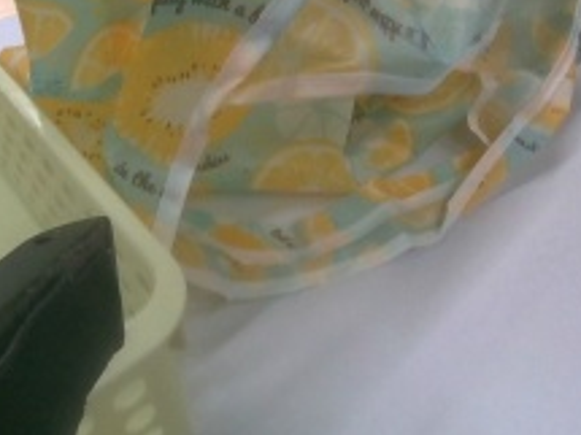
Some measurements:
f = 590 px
how far between the spot at (1, 347) and the spot at (133, 360)
Report lengths in cm. Leave out the unit.
Answer: 6.7
What is the depth value of the spot at (541, 68), in cm? Leave out the unit.
Answer: 28.2
I'd like the distance from the camera to the spot at (1, 347). Report lengths in cm. Leave out the unit.
Answer: 6.5
is the spot at (393, 209) closer than 60 centimetres to the camera
(yes/no)
Answer: Yes
i need the depth for the spot at (133, 360)
Report lengths in cm. Leave out the unit.
Answer: 13.0
Say the depth of the spot at (279, 352). Report lengths in cm. Leave out the unit.
Answer: 22.1
Depth-wise, which is further back, the spot at (309, 149) or the spot at (9, 93)?
Answer: spot at (309, 149)
